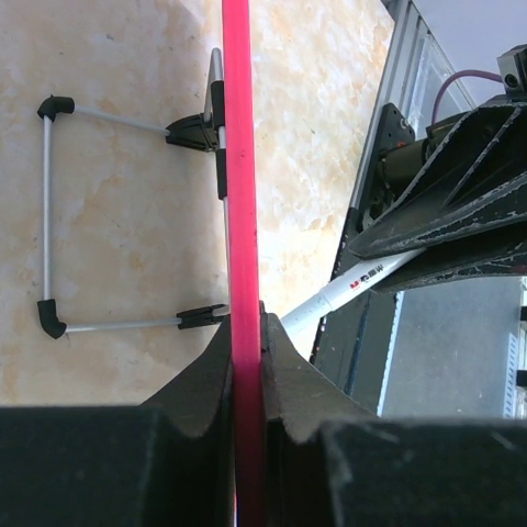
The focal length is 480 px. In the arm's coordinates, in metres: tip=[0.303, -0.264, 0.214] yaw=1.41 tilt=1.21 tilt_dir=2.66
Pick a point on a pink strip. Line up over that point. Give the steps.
Pink strip: pixel (251, 500)
Spot straight below the gripper: (45, 346)
Gap right in the image ≈ -0.029 m (measured in the arm's xy plane; from this camera angle, the point appears right of the landing spot)
Gap up in the image ≈ -0.040 m
Image right, in the arm's axes = (cos(yaw), sin(yaw)) = (cos(1.41), sin(1.41)) = (0.160, 0.987)
Image up, in the arm's axes = (-sin(yaw), cos(yaw)) = (-0.987, 0.160)
Move = gap right × image right + gap up × image up = -0.029 × (0.160, 0.987) + (-0.040) × (-0.987, 0.160) = (0.035, -0.035) m
Target = tip + move = (0.303, -0.264) + (0.035, -0.035) = (0.338, -0.299) m
Distance to move = √(0.035² + (-0.035)²) = 0.049 m
Already lined up (within 0.02 m)? 0.049 ≥ 0.02, so no
